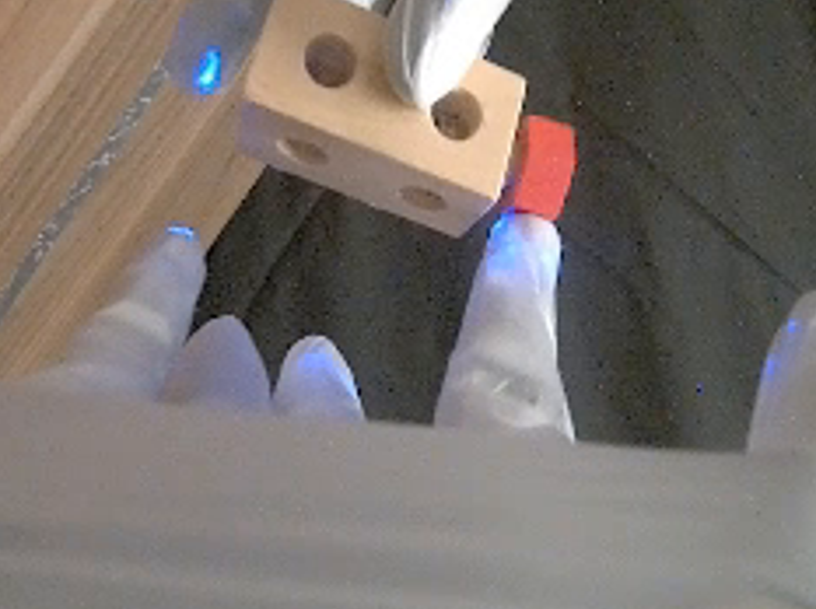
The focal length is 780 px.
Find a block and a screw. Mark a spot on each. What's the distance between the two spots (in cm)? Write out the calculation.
Block: pixel (386, 99), depth ≈ 17.6 cm
Screw: pixel (537, 173), depth ≈ 18.3 cm
Offset across the image ≈ 3.8 cm
Depth offset = 18.3 − 17.6 = 0.7 cm
Distance = √(offset across the image² + depth offset²) = √(3.8² + 0.7²) = 3.9 cm
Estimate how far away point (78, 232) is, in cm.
43.3
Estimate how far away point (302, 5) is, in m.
0.177
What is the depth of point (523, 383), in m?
0.132
